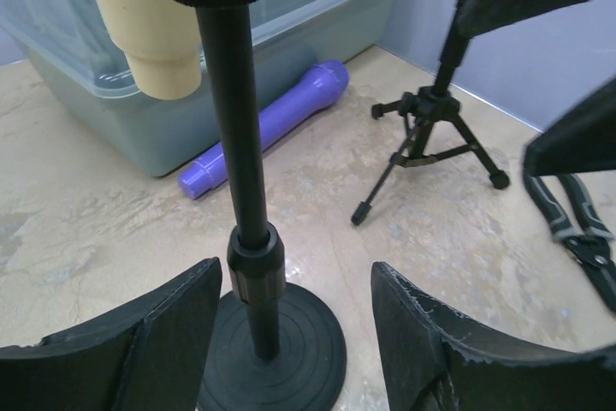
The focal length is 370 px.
Q: After an up-down flip of the picture, where would the handle at (587, 217) sit relative to the purple microphone at (317, 92): left or right?
A: right
Q: To crop this photo so the handle at (587, 217) stays in but the purple microphone at (317, 92) is cut off, which side should I trim from, right or left?
A: left
